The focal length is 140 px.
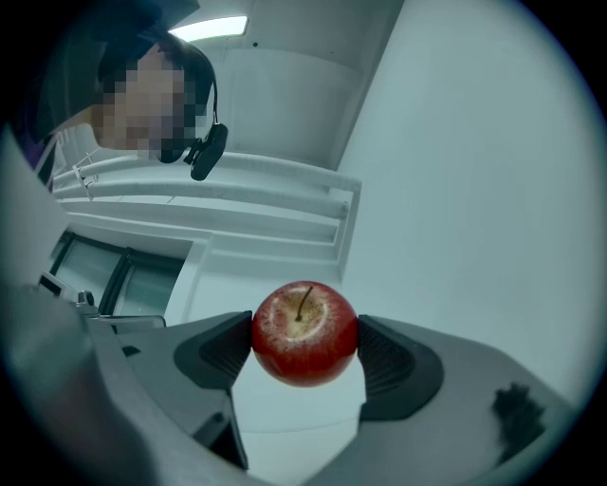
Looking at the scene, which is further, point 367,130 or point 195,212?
point 195,212

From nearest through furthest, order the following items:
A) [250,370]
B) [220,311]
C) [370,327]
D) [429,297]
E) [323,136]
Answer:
1. [370,327]
2. [429,297]
3. [250,370]
4. [220,311]
5. [323,136]

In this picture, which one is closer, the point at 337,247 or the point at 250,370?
the point at 250,370

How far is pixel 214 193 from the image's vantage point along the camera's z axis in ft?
2.545

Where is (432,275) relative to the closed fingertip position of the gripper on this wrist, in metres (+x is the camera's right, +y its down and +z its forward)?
(0.392, 0.046, 0.239)

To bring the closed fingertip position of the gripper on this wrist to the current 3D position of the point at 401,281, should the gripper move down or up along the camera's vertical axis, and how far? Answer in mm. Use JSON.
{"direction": "down", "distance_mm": 89}

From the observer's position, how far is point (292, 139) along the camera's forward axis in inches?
56.48

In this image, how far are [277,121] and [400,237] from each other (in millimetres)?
1661

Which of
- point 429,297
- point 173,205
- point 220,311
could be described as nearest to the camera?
point 429,297

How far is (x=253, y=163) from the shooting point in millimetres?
672

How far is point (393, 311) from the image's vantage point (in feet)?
1.562

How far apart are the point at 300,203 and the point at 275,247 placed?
1.086ft

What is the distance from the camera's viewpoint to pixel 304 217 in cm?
103.2

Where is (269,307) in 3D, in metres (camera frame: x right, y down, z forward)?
(-0.021, 0.038, 0.080)

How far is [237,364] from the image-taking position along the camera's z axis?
64 mm

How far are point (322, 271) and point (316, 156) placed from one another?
1.428 metres

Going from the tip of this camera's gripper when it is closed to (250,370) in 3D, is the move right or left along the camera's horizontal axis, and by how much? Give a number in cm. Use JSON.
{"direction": "left", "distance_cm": 23.8}

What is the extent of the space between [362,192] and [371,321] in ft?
2.731

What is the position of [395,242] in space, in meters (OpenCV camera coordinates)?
(0.358, -0.002, 0.515)

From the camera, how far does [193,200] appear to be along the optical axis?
0.848m

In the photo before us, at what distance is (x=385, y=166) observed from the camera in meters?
0.575

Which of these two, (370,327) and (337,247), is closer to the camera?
(370,327)

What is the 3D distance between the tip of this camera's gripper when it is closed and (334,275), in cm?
85.6

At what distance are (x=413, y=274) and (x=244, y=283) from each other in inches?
31.46

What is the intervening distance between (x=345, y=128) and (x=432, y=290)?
1.558 m

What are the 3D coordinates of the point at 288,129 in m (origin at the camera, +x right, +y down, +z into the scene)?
(-0.180, -1.267, 1.349)

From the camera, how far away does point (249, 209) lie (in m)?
0.942
